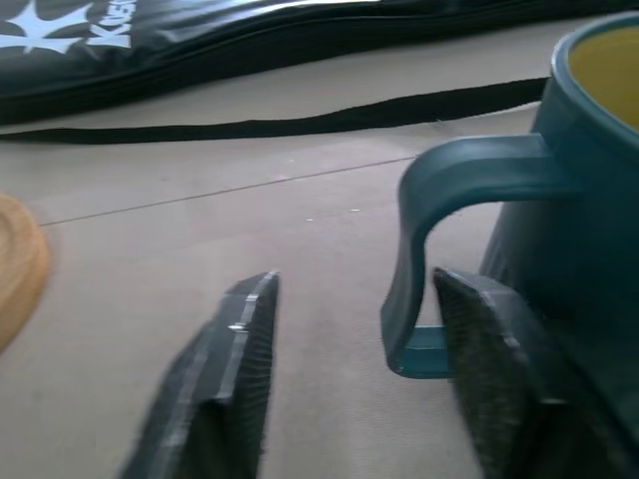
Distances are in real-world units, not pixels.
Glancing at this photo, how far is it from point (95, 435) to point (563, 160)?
0.149 metres

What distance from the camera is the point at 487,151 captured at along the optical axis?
0.255 feet

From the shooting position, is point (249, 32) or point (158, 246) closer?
point (158, 246)

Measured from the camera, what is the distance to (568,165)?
7.1cm

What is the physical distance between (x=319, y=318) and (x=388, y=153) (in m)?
0.119

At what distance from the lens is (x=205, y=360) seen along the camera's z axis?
0.066 m

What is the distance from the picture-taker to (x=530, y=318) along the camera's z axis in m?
0.070

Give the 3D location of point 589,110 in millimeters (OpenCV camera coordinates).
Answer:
(47, -22, 66)

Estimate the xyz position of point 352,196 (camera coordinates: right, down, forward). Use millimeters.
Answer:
(20, -23, 201)

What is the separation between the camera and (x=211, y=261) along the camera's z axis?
0.571 ft

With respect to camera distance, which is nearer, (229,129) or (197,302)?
(197,302)

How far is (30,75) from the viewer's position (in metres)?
0.261

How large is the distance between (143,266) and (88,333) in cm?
3.6

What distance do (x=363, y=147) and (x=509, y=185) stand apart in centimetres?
16.8

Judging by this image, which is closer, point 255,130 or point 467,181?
point 467,181

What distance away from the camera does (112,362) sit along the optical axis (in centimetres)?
14.1

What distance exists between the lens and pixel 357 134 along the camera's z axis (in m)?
0.244
